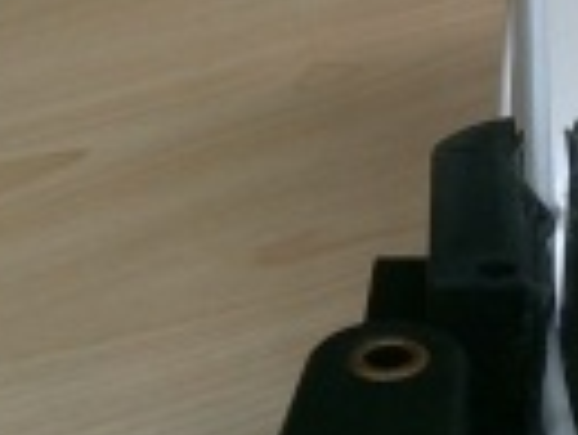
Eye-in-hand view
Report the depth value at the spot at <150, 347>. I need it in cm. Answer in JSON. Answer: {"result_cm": 24.8}
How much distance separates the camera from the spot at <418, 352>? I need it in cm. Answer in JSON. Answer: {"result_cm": 7.3}
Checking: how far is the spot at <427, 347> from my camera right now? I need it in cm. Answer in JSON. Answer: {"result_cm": 7.4}
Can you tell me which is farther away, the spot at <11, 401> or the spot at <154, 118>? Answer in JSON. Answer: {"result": "spot at <154, 118>"}
